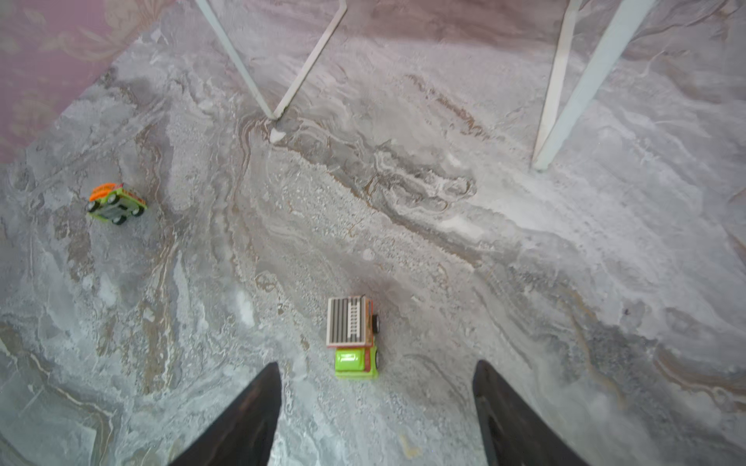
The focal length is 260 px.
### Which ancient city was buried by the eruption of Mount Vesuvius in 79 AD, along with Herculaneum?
Pompeii

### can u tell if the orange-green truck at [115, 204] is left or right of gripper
Left

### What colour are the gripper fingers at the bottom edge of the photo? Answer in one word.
Black

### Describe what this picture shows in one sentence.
Two small toy vehicles rest on a swirly grey marbled surface, with dark gripper fingers at the bottom, pale thin legs at the top and a pink patterned area in the upper left corner.

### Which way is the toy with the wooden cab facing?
Neither toy has a wooden cab; the one nearest the gripper has a bright green plastic-looking cab.

